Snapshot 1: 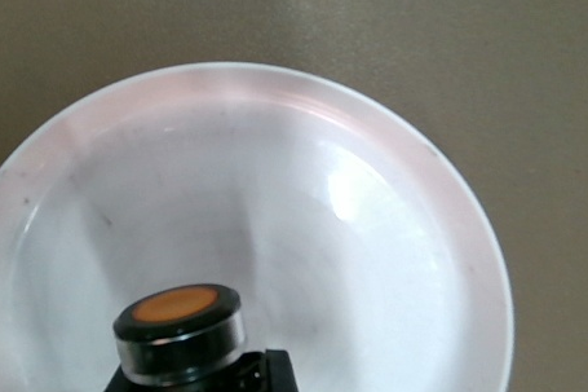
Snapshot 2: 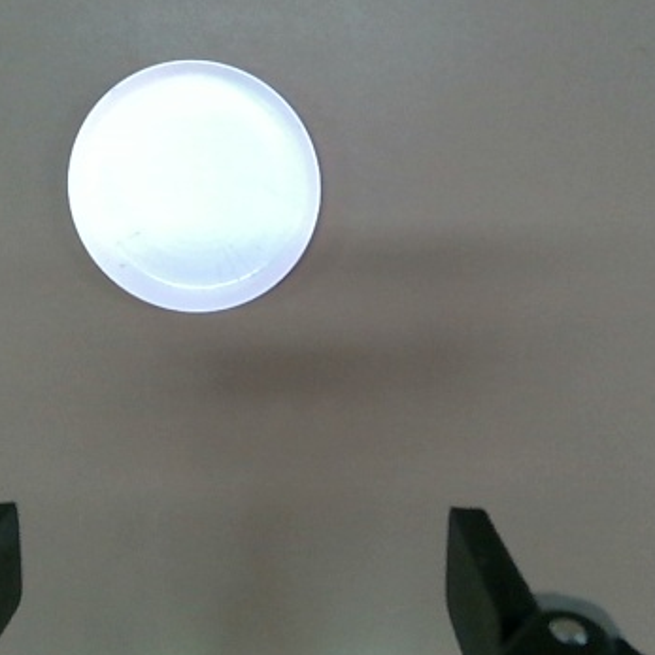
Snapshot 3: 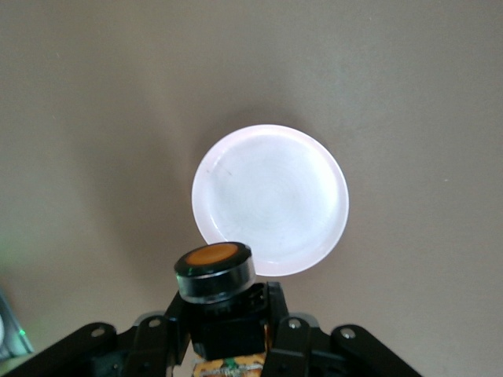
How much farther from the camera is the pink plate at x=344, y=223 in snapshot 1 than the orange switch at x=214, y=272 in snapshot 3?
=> 1.7 in
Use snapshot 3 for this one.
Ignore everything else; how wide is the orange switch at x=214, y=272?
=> Approximately 1.3 in
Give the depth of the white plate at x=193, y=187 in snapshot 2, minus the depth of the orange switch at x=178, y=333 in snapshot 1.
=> 16.8 in
